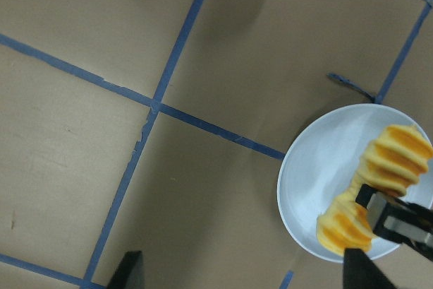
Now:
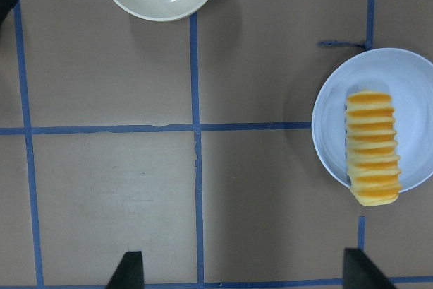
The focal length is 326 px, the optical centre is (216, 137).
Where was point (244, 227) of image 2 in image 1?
[166, 238]
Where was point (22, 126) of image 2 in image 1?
out of view
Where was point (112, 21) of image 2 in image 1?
out of view
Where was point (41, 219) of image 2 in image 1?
out of view
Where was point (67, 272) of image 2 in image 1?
out of view
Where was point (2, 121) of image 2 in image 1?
out of view
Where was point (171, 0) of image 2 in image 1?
out of view
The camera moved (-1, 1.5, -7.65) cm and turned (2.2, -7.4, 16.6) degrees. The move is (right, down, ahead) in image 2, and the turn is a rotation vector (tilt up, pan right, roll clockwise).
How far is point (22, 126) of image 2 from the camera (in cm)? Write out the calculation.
Match in image 1: out of view, so can't triangulate
Depth by eye ≈ 46.5 cm
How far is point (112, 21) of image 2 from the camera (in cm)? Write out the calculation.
Match in image 1: out of view, so can't triangulate
Depth by eye ≈ 44.9 cm
